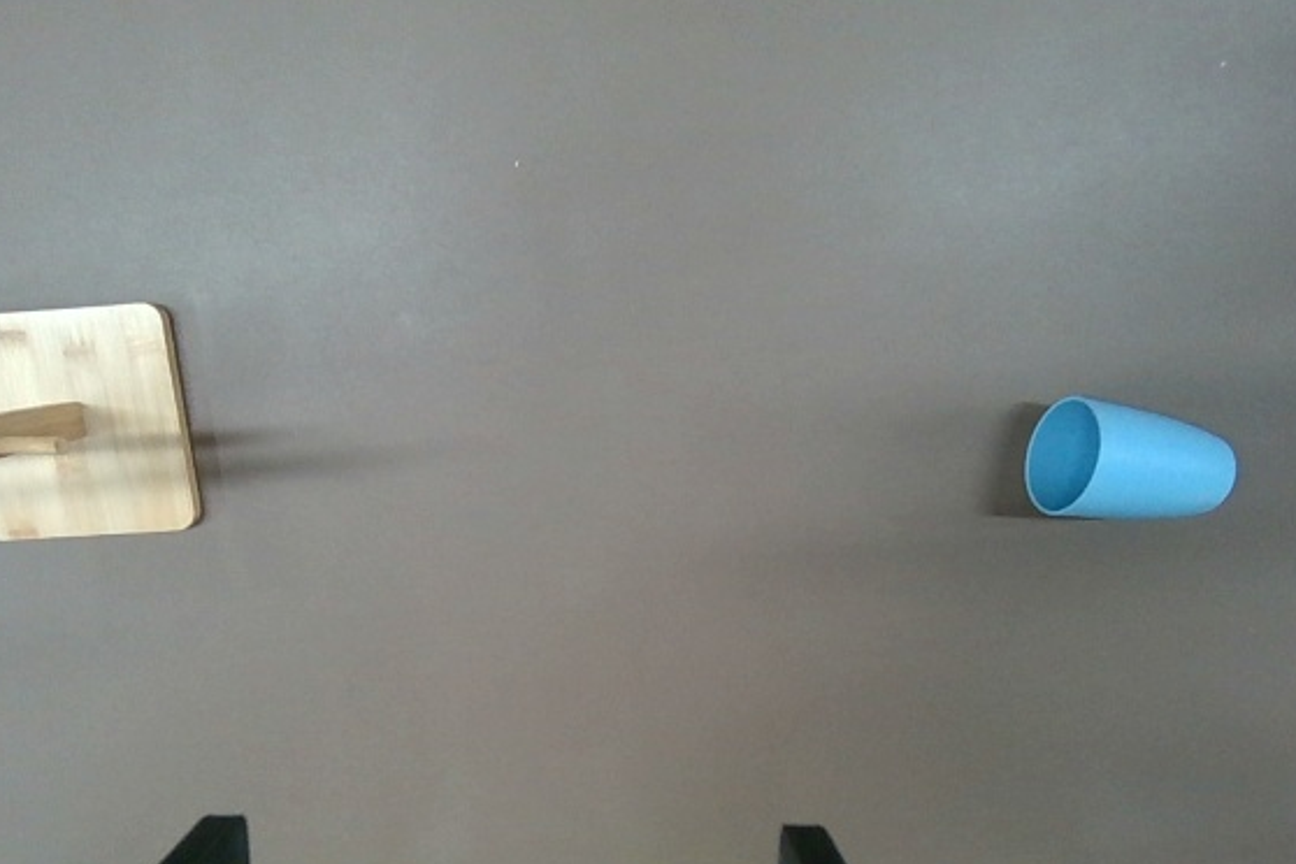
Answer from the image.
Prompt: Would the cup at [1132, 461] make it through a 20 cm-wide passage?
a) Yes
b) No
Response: a

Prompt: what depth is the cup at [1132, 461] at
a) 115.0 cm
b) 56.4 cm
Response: b

